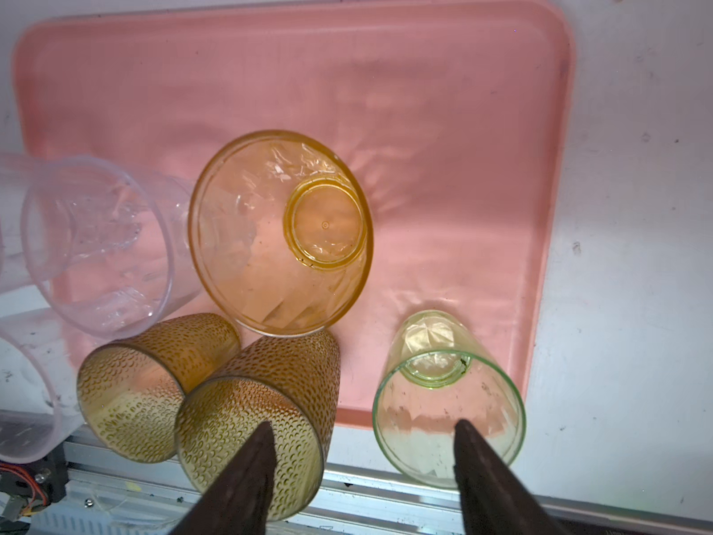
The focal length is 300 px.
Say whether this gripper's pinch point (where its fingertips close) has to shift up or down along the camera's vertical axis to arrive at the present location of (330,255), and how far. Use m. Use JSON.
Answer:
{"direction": "up", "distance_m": 0.059}

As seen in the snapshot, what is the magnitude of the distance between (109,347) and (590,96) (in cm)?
31.5

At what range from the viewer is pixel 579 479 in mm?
232

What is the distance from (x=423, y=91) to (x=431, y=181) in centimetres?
5.3

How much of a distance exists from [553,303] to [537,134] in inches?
4.22

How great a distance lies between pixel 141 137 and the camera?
0.753 feet

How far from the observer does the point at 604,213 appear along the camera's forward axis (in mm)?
193

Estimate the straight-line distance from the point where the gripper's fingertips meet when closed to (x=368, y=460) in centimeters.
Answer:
19.3

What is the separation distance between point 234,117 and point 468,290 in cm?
20.3

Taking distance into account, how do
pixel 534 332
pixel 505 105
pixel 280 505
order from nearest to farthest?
pixel 280 505, pixel 505 105, pixel 534 332

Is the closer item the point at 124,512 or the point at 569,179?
the point at 569,179

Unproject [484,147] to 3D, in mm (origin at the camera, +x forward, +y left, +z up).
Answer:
(194, -84, 73)

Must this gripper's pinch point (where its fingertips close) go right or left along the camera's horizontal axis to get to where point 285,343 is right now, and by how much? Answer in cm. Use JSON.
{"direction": "left", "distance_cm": 4.3}

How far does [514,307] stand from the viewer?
21.0 cm

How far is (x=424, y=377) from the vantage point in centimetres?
22.9

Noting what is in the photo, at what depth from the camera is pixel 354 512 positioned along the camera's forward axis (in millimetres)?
269

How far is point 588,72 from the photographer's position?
0.589 ft

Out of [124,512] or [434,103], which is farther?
[124,512]

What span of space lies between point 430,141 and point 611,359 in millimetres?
193

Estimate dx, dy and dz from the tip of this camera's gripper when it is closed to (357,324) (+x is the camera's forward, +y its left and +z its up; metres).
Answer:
(0.137, 0.001, 0.010)

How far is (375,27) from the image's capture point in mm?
191

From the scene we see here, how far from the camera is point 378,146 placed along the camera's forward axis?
8.05 inches

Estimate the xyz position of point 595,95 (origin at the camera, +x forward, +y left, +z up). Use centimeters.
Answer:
(18.1, -14.7, 9.9)

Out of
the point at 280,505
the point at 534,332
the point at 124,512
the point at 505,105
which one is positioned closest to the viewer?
the point at 280,505

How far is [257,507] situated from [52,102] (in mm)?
316

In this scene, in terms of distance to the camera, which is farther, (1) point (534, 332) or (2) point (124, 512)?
(2) point (124, 512)

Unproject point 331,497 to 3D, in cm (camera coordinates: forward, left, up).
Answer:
(26.9, 2.2, -19.2)
